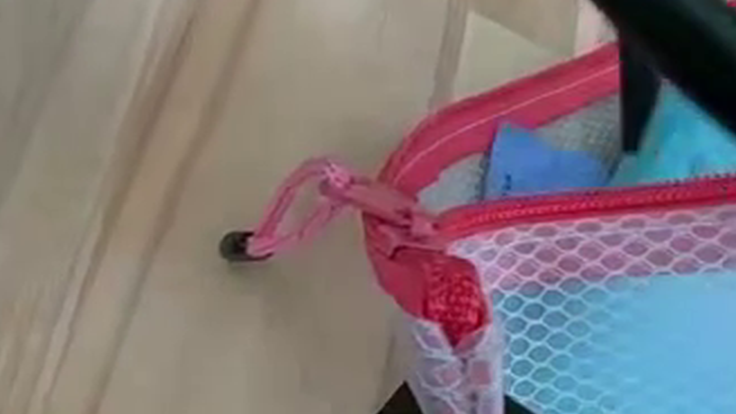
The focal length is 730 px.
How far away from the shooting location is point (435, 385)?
0.08 m

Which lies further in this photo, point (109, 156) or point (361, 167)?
point (361, 167)

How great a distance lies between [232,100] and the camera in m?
0.20

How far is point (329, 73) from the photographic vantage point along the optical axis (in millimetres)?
216

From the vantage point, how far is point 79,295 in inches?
6.76

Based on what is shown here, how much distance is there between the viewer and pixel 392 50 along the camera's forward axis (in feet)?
0.75

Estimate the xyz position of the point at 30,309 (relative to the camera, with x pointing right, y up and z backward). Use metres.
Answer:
(-0.078, -0.024, -0.167)

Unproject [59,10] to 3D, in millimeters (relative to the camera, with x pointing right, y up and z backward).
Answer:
(-78, 49, -187)

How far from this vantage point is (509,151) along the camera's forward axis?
0.23 meters

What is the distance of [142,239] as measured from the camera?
181 millimetres

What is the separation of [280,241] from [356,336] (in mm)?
34

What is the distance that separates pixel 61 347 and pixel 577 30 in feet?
0.66

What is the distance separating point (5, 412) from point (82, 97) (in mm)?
78

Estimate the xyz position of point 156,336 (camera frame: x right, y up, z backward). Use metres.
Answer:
(-0.052, -0.032, -0.177)

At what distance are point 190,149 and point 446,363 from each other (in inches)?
4.96

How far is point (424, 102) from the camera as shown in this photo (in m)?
0.23

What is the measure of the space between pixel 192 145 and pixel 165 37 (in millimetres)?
30

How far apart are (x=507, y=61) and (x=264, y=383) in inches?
5.27

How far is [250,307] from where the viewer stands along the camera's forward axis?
0.19 m
